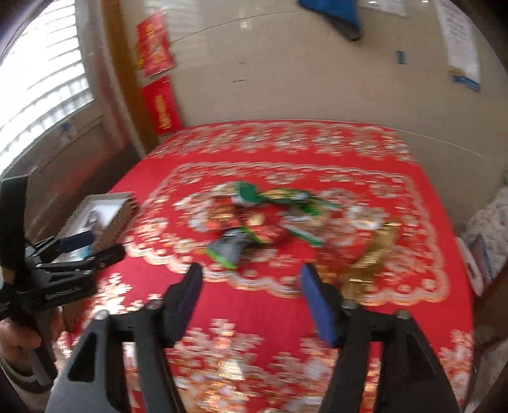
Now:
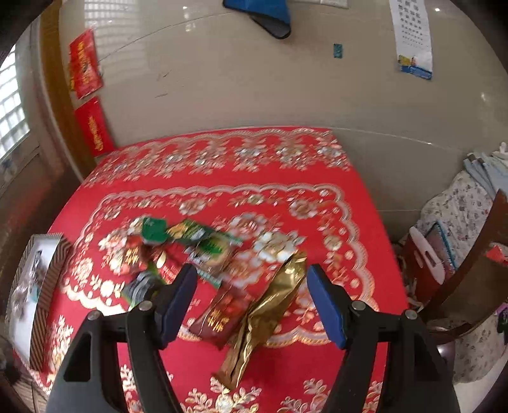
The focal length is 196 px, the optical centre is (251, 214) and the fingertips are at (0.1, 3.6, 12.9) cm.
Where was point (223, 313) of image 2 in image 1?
[329, 268]
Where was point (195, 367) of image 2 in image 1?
[288, 326]
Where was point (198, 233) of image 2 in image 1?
[302, 195]
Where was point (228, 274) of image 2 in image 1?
[325, 237]
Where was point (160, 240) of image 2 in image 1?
[255, 201]
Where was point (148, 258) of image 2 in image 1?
[240, 217]
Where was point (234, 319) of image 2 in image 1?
[338, 274]
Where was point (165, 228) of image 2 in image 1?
[255, 193]
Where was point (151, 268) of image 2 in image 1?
[244, 226]
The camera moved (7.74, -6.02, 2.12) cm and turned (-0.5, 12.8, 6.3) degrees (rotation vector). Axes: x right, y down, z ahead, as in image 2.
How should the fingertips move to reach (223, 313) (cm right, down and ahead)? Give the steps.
In image 1: (329, 268)
Lens distortion: too large to triangulate
Depth: about 20.0 cm
Right of the camera: about -3.2 cm
Down from the camera: about 11.1 cm
From the fingertips = (right, down, depth) - fingertips = (-3.2, 11.1, 20.0) - (0.1, 3.6, 12.9) = (-3.3, 7.5, 7.1) cm
Between the fingers? no
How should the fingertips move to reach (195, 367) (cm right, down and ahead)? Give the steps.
In image 1: (288, 326)
Lens distortion: too large to triangulate
Depth: about 17.0 cm
Right of the camera: about -6.6 cm
Down from the camera: about 17.8 cm
From the fingertips = (right, down, depth) - fingertips = (-6.6, 17.8, 17.0) - (0.1, 3.6, 12.9) = (-6.7, 14.2, 4.1) cm
Between the fingers? no
